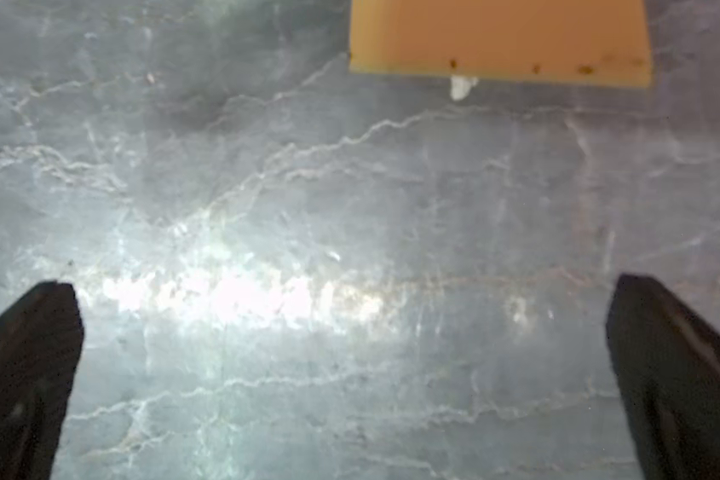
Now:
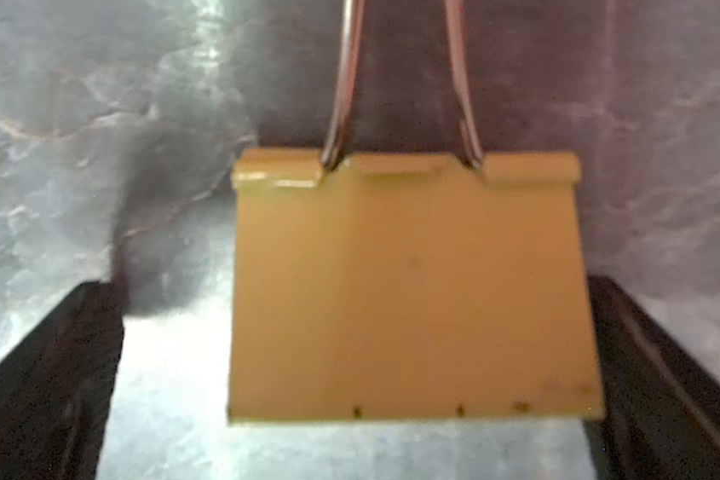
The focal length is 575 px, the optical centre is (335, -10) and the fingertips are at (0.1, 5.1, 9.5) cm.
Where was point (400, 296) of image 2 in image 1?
out of view
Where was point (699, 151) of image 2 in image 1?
out of view
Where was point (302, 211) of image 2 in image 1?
out of view
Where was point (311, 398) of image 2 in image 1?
[416, 53]
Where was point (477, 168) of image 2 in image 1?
out of view
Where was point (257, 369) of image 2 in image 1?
[372, 31]
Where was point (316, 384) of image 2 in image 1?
[421, 44]
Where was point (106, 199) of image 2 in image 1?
out of view
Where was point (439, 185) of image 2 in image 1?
out of view
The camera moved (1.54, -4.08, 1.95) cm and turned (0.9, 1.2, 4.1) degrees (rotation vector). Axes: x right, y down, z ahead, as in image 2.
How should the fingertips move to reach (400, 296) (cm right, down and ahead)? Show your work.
Match in image 1: out of view, so can't triangulate
Depth ≈ 8.2 cm
Right of the camera ≈ 0.9 cm
Down from the camera ≈ 4.1 cm
From the fingertips = (right, down, depth) − fingertips = (0.9, 4.1, 8.2) − (0.1, 5.1, 9.5) = (0.8, -1.0, -1.3) cm
Between the fingers? maybe
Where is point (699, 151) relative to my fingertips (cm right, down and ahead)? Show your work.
Match in image 1: out of view, so can't triangulate
Depth ≈ 9.8 cm
Right of the camera = (x − centre x) × depth / focal length = (699 − 335) × 9.8 / 575 = 6.2 cm
Down from the camera = (y − centre y) × depth / focal length = (151 − (-10)) × 9.8 / 575 = 2.7 cm
From the fingertips = (right, down, depth) − fingertips = (6.2, 2.7, 9.8) − (0.1, 5.1, 9.5) = (6.1, -2.4, 0.3) cm
Between the fingers? no
